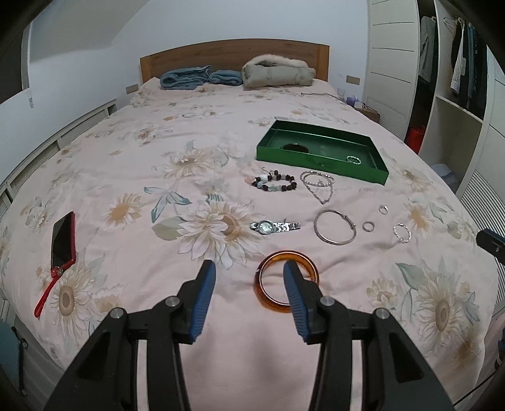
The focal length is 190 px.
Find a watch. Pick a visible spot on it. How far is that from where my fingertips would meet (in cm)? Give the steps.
Where the fingertips would meet: at (249, 263), depth: about 13.1 cm
Watch: at (264, 227), depth: about 27.7 cm
Ahead = object depth - fingertip depth = 27.7 - 13.1 = 14.6 cm
Right of the fingertips: about 2.0 cm
Down from the fingertips: about -1.4 cm
Total distance = sqrt(ahead^2 + right^2 + down^2) = sqrt(14.6^2 + 2.0^2 + (-1.4)^2) = 14.8 cm
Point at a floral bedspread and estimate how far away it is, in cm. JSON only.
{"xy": [160, 193], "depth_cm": 33.3}
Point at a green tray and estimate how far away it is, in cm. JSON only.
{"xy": [330, 146], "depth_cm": 48.1}
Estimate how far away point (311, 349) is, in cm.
15.6
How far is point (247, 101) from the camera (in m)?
0.904
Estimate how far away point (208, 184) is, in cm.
35.0
